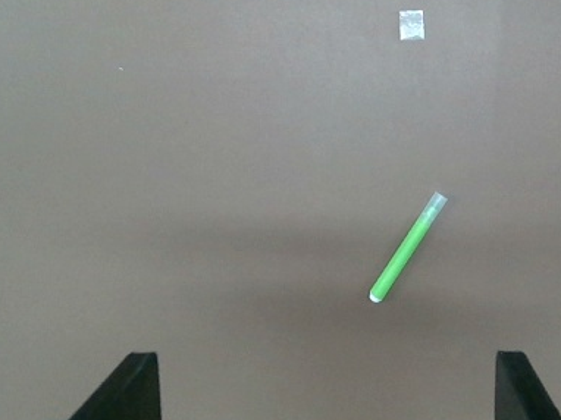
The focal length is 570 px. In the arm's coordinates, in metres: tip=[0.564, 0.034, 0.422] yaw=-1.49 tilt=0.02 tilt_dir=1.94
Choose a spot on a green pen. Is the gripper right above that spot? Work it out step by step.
Green pen: at (409, 247)
Spot straight below the gripper: (362, 170)
Offset right in the image ≈ 0.047 m
Offset up in the image ≈ -0.079 m
Image right, in the arm's axes = (cos(yaw), sin(yaw)) = (cos(-1.49), sin(-1.49)) = (0.081, -0.997)
Image up, in the arm's axes = (-sin(yaw), cos(yaw)) = (0.997, 0.081)
Move = offset right × image right + offset up × image up = 0.047 × (0.081, -0.997) + (-0.079) × (0.997, 0.081) = (-0.075, -0.053) m
Goal = tip + move = (0.564, 0.034) + (-0.075, -0.053) = (0.489, -0.019) m
Length of the move = √((-0.075)² + (-0.053)²) = 0.092 m
Lined up (within 0.02 m)? 0.092 ≥ 0.02, so no
